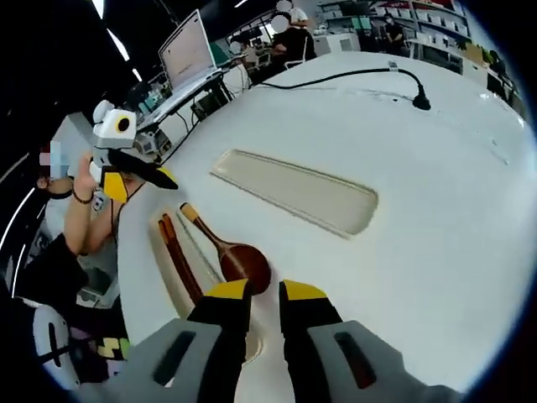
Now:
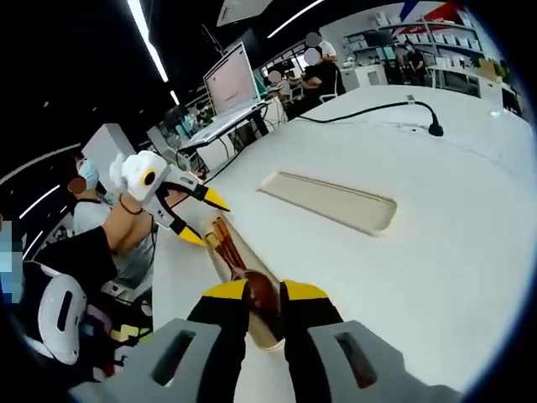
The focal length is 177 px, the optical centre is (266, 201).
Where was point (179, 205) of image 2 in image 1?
[137, 195]
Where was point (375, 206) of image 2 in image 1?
[352, 197]
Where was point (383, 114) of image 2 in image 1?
[358, 80]
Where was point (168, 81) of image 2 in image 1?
[129, 60]
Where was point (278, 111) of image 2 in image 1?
[242, 78]
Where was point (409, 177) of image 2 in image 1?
[392, 159]
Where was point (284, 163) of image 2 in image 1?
[241, 138]
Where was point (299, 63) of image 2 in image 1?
[267, 31]
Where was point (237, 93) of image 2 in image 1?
[191, 64]
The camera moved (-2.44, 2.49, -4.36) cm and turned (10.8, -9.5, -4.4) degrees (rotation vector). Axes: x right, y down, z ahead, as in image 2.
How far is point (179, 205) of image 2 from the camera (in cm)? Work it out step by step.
Match in image 1: (137, 195)
Lens distortion: too large to triangulate
Depth: about 47.9 cm
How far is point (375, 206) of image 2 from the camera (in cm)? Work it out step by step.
Match in image 1: (352, 197)
Lens distortion: too large to triangulate
Depth: about 17.9 cm
